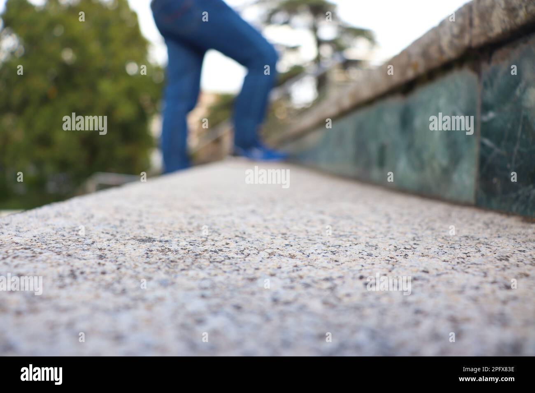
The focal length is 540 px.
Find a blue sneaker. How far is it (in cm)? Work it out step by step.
Position in the image: (260, 153)
Opposite edges: (233, 151), (287, 156)
Size in the image = sqrt((287 - 233)**2 + (156 - 151)**2) = 54 px
Actual size ~ 27.0 cm
Depth = focal length * actual size / size in the image = 540 * 27.0 / 54 = 270.0 cm
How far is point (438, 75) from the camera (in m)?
1.404
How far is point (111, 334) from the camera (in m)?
0.811
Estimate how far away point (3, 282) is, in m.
0.886
